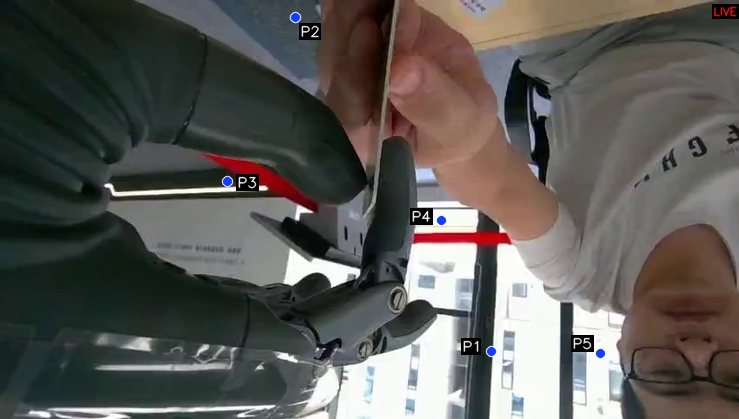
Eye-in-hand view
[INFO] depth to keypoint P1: 9.7 ft
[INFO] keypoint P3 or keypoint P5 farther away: keypoint P3
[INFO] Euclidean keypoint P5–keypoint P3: 10.8 ft
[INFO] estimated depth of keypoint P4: 11.8 ft
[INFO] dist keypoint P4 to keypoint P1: 4.0 ft
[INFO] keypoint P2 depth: 5.3 ft
